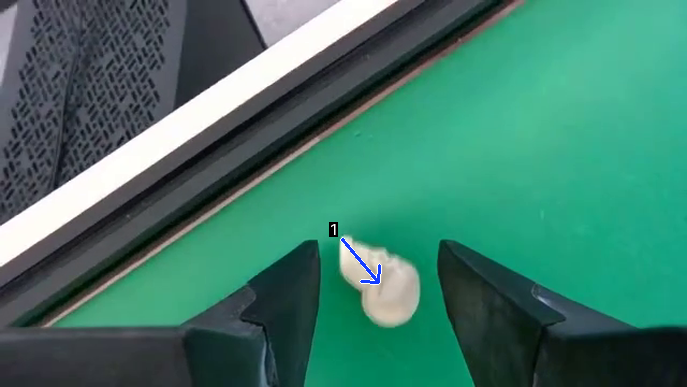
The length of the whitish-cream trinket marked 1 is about 1.2 inches.
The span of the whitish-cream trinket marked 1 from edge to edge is 0.8 inches.
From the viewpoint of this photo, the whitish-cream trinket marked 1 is 4.6 inches away.
